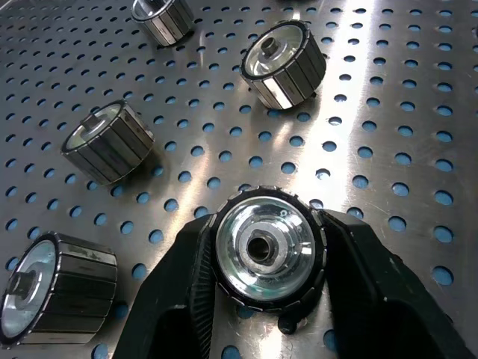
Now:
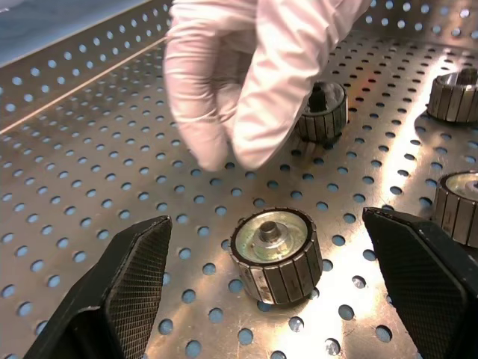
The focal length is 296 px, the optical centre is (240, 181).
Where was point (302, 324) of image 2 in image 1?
[178, 204]
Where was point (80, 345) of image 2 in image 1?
on the gripper
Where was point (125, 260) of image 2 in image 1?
on the gripper
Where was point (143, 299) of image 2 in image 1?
on the gripper
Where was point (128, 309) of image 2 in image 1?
on the gripper
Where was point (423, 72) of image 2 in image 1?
out of view
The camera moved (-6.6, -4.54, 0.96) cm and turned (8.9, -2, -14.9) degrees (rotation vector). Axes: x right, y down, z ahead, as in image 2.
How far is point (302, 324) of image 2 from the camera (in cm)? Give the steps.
Same point in image 1: (178, 204)
Lens distortion: small
Without the rotation = (178, 204) rotated by (-8.9, 2, 14.9) degrees = (178, 235)
Shift in x = 178 − 302 = -124 px
Pixels from centre = 178 − 240 = -62 px
Depth = (focal length × move right − pixels from centre × move ahead) ÷ shift = (296 × (-6.6) − (-62) × 0.96) ÷ (-124) = (-1953.6 − (-59.52)) ÷ (-124) = -1894.08 ÷ (-124) = 15.3 cm
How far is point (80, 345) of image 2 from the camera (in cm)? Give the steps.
Same point in image 1: it moves with the camera, so can't triangulate
Estimated depth ≈ 5.8 cm
